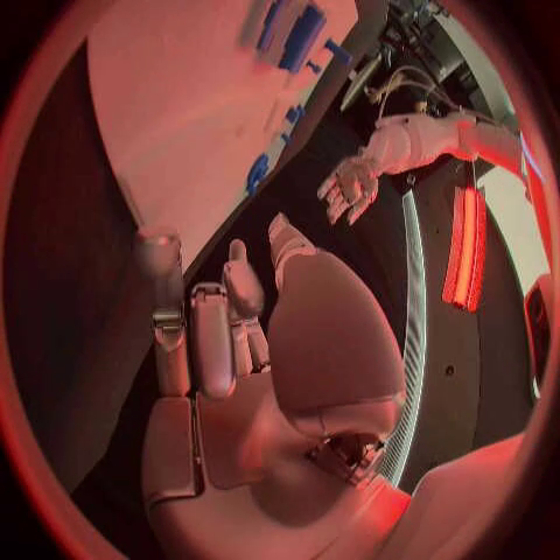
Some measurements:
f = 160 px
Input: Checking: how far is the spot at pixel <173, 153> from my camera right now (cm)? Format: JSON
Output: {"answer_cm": 8.9}
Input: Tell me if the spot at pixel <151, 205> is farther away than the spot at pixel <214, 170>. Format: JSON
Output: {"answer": false}
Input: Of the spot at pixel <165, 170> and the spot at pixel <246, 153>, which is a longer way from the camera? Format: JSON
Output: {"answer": "spot at pixel <246, 153>"}
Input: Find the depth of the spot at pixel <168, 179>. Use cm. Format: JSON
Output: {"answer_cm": 10.0}
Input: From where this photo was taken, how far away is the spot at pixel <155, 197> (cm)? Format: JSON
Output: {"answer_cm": 9.7}
